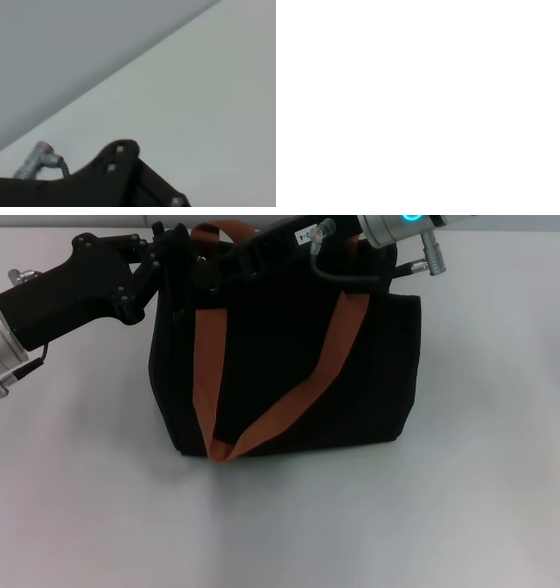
[request] closer one? the spot at (243, 167) / the spot at (2, 160)
[reply] The spot at (243, 167)
[request] Measure how far the spot at (204, 61) and the spot at (86, 106) are from each other. (in centimetres)
[reply] Approximately 14.1 cm
[request] What distance is the spot at (242, 190) from the camera at in centimetres?
[reply] Approximately 50.4 cm
